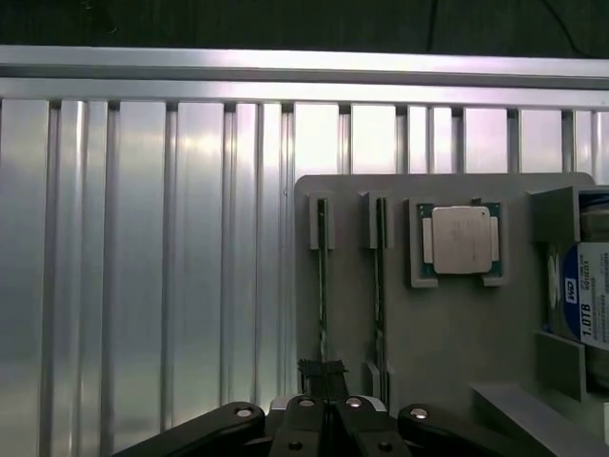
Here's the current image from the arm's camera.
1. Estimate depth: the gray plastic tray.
about 24.9 cm
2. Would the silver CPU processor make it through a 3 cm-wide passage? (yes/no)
no
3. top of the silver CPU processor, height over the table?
about 2.4 cm
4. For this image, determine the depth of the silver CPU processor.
about 23.7 cm
